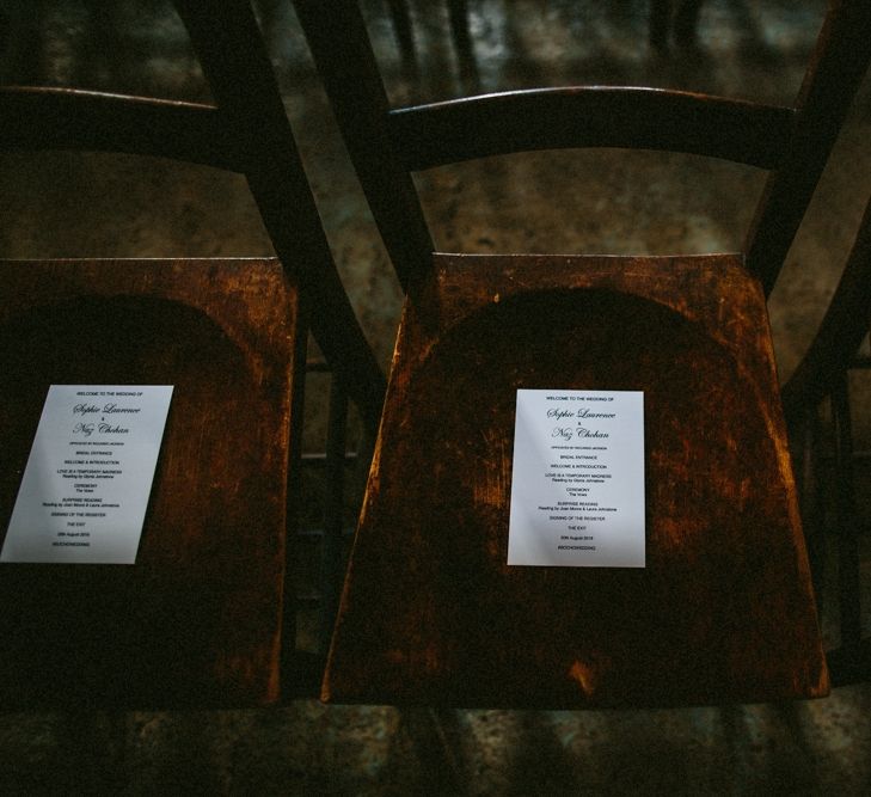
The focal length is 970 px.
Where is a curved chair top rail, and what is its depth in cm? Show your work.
Location: (589, 126)
Endpoints: (392, 126), (793, 118)
Size in pixels = √((793 − 392)² + (126 − 118)²) = 401 px
True size ≈ 31.7 cm
Distance from the camera = focal length × true size ÷ size in pixels = 970 × 31.7 ÷ 401 = 76.7 cm
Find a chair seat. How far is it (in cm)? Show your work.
Location: (692, 498)
Endpoints: (462, 703), (717, 258)
Size in pixels = √((717 − 462)² + (703 − 258)²) = 513 px
True size ≈ 40.3 cm
Distance from the camera = focal length × true size ÷ size in pixels = 970 × 40.3 ÷ 513 = 76.2 cm
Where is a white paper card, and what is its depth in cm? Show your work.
Location: (577, 479)
Endpoints: (574, 566), (582, 391)
Size in pixels = √((582 − 574)² + (566 − 391)²) = 175 px
True size ≈ 14.1 cm
Distance from the camera = focal length × true size ÷ size in pixels = 970 × 14.1 ÷ 175 = 78.2 cm
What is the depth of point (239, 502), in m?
0.787
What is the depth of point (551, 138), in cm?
78.9
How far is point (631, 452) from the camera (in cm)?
79.2
